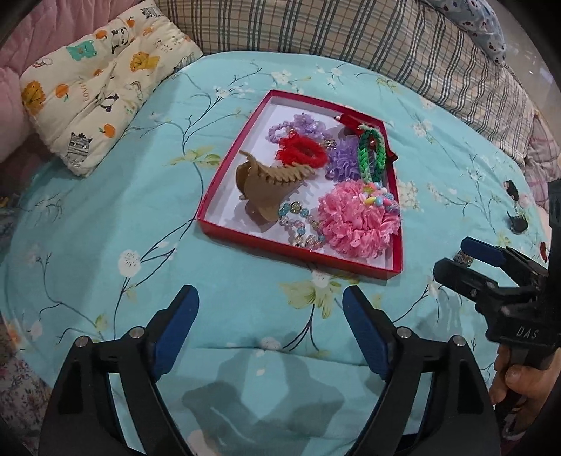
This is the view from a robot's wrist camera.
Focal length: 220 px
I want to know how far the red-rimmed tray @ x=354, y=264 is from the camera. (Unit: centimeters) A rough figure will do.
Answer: 19 cm
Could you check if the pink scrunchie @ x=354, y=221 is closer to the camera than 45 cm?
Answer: yes
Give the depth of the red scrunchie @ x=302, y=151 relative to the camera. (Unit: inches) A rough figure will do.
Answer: 10 in
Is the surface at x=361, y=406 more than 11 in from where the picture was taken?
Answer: no
